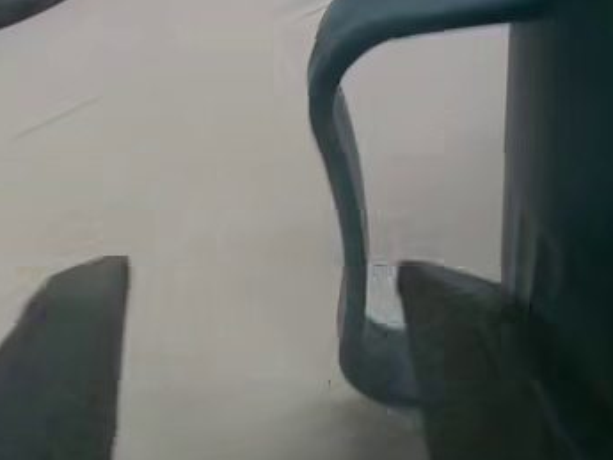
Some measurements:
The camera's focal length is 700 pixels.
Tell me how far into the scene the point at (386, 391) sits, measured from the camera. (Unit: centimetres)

The point at (386, 391) sits about 12.9 centimetres away.

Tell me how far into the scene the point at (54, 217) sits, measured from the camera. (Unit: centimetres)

The point at (54, 217) sits about 20.5 centimetres away.

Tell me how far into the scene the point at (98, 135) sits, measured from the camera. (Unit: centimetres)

The point at (98, 135) sits about 23.8 centimetres away.

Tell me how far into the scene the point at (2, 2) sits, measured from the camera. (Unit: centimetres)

The point at (2, 2) sits about 32.5 centimetres away.

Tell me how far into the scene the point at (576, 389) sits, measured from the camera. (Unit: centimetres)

The point at (576, 389) sits about 7.0 centimetres away.

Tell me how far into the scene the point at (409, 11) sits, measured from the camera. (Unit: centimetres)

The point at (409, 11) sits about 8.1 centimetres away.

